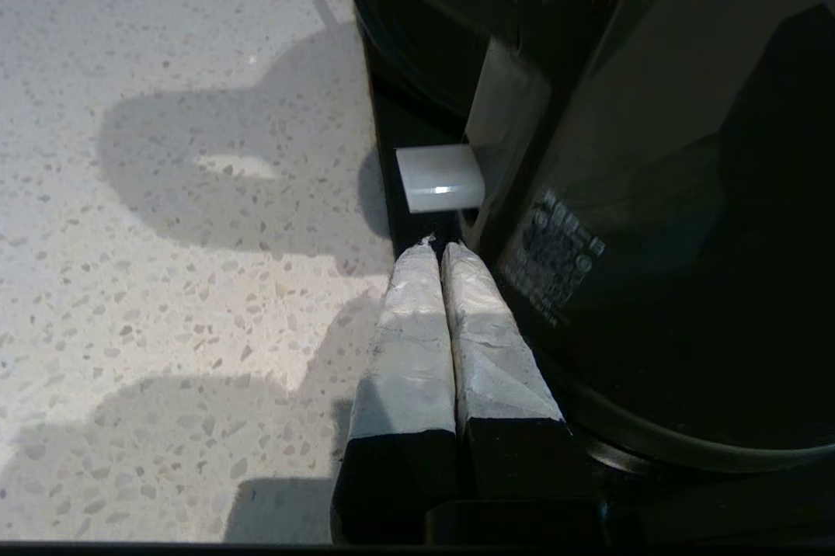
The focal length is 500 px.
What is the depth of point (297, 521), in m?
0.131
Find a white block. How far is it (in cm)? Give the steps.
Location: (440, 179)
Endpoints: (401, 181), (482, 175)
Span in pixels = √((482 - 401)² + (181 - 175)²) = 81 px
Real span ≈ 2.0 cm
Distance from the camera = focal length · real span / span in pixels = 500 · 2.0 / 81 = 12.3 cm
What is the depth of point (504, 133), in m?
0.109
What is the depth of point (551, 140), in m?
0.097
